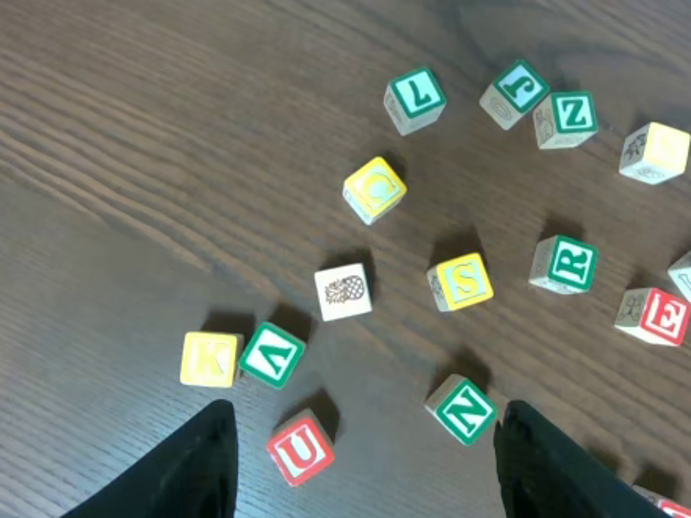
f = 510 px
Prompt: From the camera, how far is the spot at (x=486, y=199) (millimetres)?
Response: 355mm.

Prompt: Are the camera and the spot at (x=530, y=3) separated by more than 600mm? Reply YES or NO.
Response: NO.

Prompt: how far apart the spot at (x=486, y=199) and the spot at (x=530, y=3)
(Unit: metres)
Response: 0.160m.

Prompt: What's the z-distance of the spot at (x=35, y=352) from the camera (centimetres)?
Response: 32.8cm.

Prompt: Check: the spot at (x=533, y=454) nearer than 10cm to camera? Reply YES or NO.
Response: YES.

